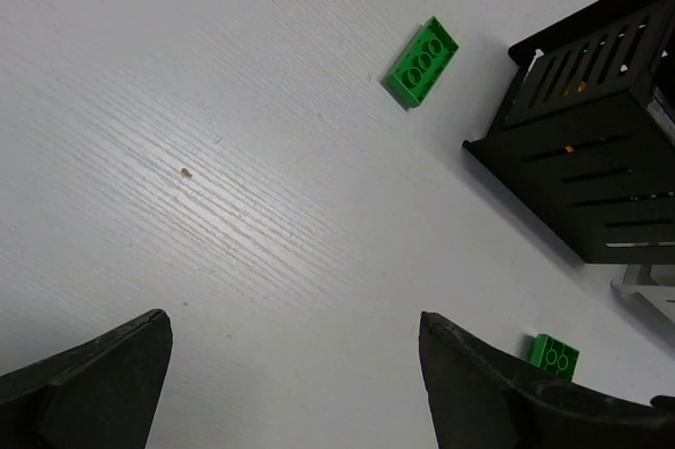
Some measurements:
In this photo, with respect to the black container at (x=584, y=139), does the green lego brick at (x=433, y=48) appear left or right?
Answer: left
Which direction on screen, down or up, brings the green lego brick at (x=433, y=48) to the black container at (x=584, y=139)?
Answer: down
